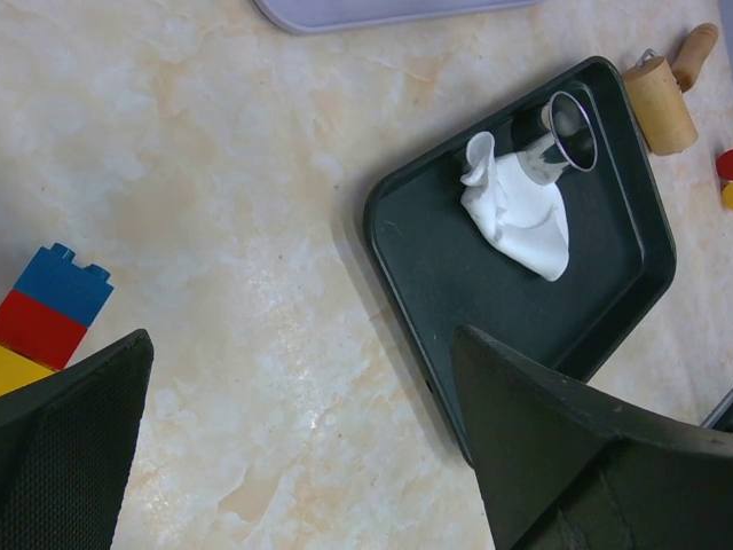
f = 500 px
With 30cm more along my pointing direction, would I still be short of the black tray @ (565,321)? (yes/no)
no
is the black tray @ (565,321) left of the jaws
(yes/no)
no
